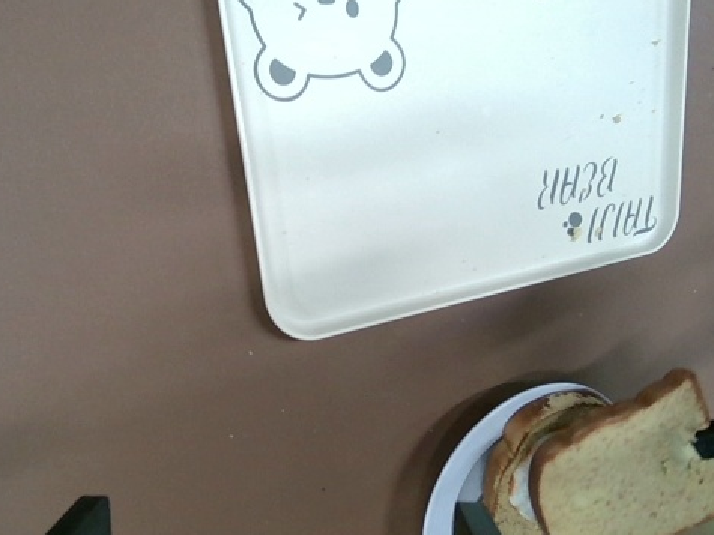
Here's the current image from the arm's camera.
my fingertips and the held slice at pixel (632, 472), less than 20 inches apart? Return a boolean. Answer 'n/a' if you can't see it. True
